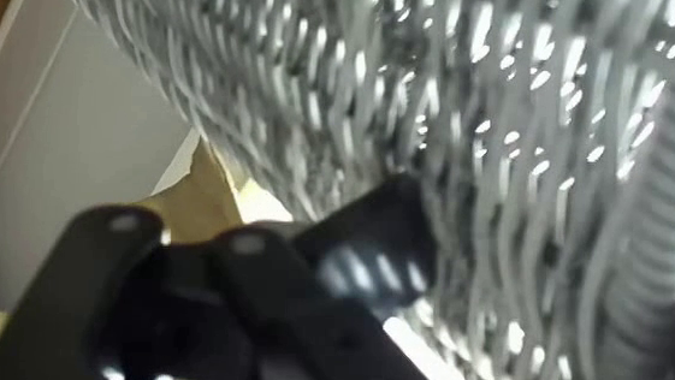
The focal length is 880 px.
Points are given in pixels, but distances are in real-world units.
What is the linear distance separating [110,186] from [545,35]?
124.6cm

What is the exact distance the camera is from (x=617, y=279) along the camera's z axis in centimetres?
11.3

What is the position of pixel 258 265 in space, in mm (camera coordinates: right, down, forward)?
(-11, 10, 118)

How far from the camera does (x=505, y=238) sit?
127 mm

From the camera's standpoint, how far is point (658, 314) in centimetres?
10.7

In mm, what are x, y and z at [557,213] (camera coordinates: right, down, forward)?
(28, 3, 118)

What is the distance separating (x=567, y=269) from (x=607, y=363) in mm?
12

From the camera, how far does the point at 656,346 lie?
0.099 metres

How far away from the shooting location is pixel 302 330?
10.1cm

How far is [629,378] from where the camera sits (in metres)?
0.112

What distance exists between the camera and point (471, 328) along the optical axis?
0.138 metres

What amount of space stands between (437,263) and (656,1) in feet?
0.183

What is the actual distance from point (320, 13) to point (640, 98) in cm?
5.4

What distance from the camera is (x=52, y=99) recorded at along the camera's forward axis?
136.5 centimetres

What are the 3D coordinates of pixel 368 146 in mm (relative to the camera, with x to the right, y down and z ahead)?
(5, -7, 141)

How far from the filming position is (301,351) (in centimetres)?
9.8
